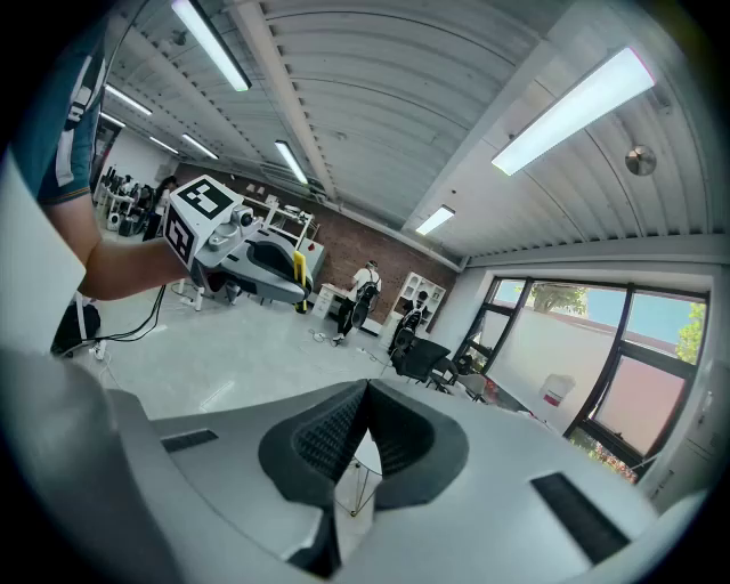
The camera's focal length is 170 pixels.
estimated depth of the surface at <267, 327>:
2.90 m
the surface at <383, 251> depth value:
5.10 m
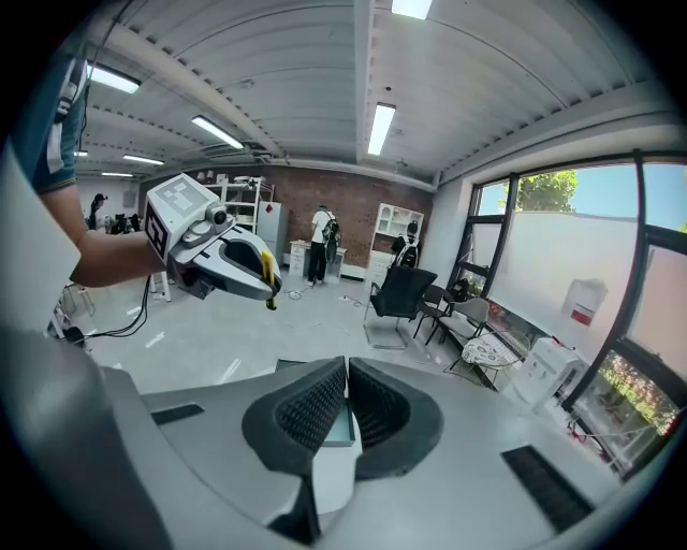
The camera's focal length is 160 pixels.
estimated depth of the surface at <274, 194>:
4.31 m
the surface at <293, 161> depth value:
3.69 m
